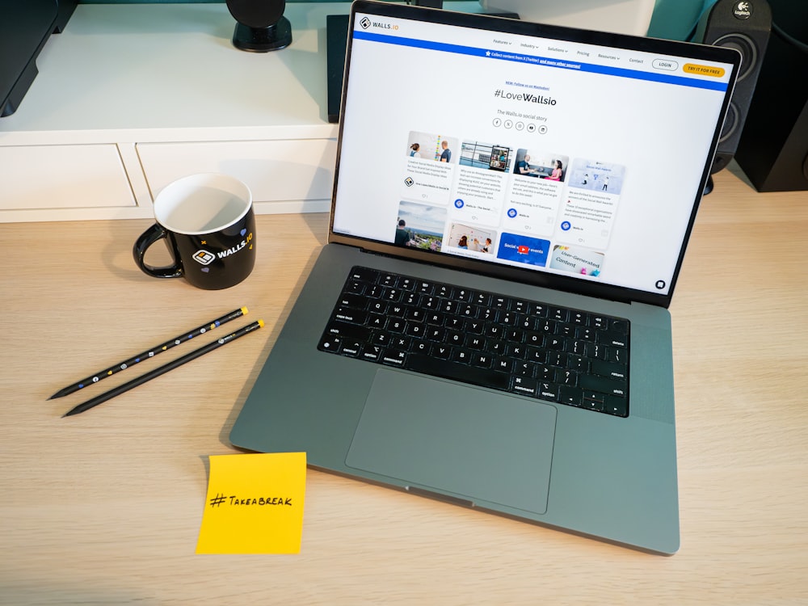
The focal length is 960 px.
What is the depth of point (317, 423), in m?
0.769
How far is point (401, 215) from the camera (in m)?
0.885
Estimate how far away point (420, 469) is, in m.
0.744
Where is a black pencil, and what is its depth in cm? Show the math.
Position in the image: (162, 368)
Endpoints: (62, 417), (263, 321)
Apparent size = sqrt((263 - 62)^2 + (417 - 321)^2) = 223 px
True size ≈ 18.9 cm
Depth = focal length * true size / apparent size = 960 * 18.9 / 223 = 81.4 cm
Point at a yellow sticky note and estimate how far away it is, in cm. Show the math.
Position in the image: (254, 504)
Endpoints: (197, 553), (305, 453)
Apparent size = sqrt((305 - 197)^2 + (553 - 453)^2) = 147 px
True size ≈ 11.2 cm
Depth = focal length * true size / apparent size = 960 * 11.2 / 147 = 73.1 cm
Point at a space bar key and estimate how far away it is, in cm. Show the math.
Position in the image: (457, 372)
Endpoints: (406, 361), (508, 382)
Apparent size = sqrt((508 - 406)^2 + (382 - 361)^2) = 104 px
True size ≈ 8.8 cm
Depth = focal length * true size / apparent size = 960 * 8.8 / 104 = 81.2 cm
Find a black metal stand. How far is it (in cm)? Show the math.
Position in the image: (263, 36)
Endpoints: (233, 39), (291, 34)
Apparent size = sqrt((291 - 233)^2 + (39 - 34)^2) = 58 px
True size ≈ 6.2 cm
Depth = focal length * true size / apparent size = 960 * 6.2 / 58 = 102.6 cm
